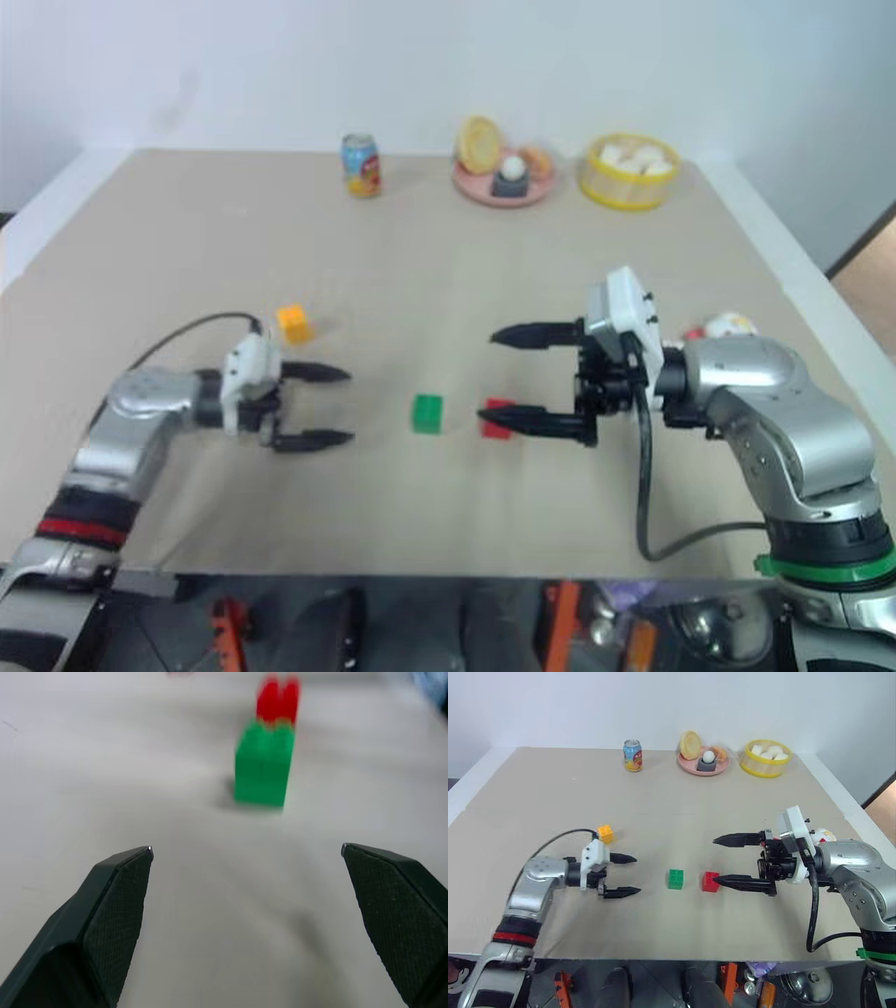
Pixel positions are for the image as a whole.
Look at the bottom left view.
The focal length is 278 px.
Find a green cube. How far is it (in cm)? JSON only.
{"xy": [263, 764], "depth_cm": 15.5}
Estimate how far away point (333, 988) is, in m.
0.095
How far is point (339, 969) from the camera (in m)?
0.099
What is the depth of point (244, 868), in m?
0.134
